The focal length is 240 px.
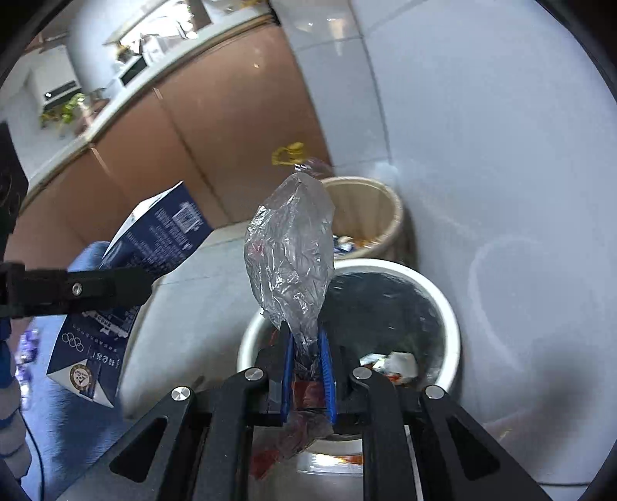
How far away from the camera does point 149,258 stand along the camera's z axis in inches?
4.28

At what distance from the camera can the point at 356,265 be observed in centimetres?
32.7

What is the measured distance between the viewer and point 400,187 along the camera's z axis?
463mm

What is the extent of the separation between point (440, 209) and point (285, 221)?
22.3cm

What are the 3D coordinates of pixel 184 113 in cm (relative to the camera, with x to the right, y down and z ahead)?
(-38.5, -49.7, 57.0)

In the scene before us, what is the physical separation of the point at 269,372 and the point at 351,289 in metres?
0.278

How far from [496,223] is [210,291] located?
2.899ft

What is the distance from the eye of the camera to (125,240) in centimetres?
9.7

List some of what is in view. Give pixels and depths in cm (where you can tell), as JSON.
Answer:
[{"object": "carton", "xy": [154, 239], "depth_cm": 11.2}, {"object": "blue-covered table", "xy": [77, 424]}, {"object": "crumpled clear plastic bag", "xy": [293, 254]}]

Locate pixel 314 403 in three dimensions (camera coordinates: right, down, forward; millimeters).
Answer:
(4, 59, 92)

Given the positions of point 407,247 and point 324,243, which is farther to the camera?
point 407,247

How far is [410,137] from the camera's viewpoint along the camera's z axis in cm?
29.3

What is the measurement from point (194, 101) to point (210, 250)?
65.7cm

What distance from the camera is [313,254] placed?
0.123 meters

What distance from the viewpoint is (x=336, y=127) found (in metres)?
0.461

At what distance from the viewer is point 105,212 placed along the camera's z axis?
721 mm

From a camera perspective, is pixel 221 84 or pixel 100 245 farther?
pixel 221 84

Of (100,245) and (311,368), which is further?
(100,245)
